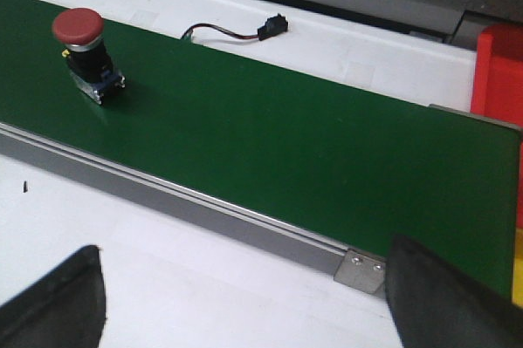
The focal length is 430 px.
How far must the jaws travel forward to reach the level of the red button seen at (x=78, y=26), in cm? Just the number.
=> 24
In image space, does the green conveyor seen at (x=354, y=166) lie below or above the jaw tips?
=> Above
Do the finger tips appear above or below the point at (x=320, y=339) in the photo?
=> Above
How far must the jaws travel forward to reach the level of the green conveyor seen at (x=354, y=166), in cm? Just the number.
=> 22
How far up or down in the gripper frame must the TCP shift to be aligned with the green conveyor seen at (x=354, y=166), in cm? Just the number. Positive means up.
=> -6
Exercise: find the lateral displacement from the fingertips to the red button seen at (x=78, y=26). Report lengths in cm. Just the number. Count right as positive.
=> -13
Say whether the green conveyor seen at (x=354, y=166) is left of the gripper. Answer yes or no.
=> No
